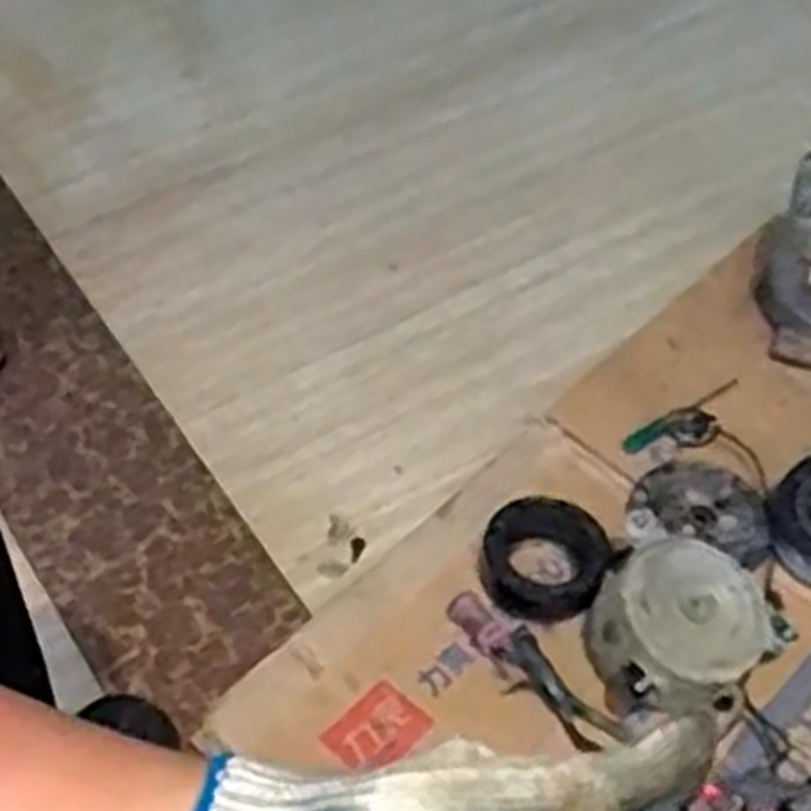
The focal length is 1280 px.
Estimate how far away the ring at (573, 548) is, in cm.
90.2
